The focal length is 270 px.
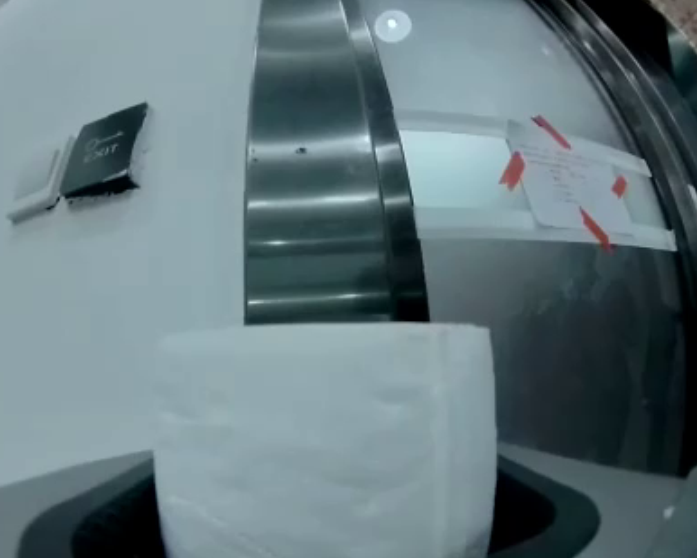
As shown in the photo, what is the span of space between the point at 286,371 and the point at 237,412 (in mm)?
17

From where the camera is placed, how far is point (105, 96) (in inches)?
8.13

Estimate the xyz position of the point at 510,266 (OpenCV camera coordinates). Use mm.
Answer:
(248, -23, 394)

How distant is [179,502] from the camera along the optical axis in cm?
5.4

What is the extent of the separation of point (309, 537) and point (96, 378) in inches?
8.18

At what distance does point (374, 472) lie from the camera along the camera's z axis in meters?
0.058

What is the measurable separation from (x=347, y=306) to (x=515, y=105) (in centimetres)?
61.8

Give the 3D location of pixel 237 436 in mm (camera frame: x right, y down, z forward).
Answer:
(-28, 40, 59)

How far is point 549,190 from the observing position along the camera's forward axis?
0.434m

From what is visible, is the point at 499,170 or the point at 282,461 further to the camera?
the point at 499,170

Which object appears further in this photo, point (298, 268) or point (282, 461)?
point (298, 268)

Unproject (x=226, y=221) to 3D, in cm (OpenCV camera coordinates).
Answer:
(-8.6, -4.3, 18.2)

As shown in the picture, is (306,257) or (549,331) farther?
(549,331)

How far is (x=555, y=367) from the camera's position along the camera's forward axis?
1.192ft

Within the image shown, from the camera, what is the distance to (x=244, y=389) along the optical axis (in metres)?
0.063

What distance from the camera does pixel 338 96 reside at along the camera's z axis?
0.530 ft

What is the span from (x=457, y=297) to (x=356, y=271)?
28.7cm

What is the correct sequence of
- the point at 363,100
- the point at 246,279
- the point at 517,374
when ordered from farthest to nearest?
the point at 517,374
the point at 363,100
the point at 246,279

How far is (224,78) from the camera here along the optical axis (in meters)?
0.213

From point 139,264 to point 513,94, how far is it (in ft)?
2.329

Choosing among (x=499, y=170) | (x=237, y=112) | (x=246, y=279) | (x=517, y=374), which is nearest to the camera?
(x=246, y=279)

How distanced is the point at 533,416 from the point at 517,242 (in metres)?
0.269

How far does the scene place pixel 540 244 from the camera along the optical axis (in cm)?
40.7
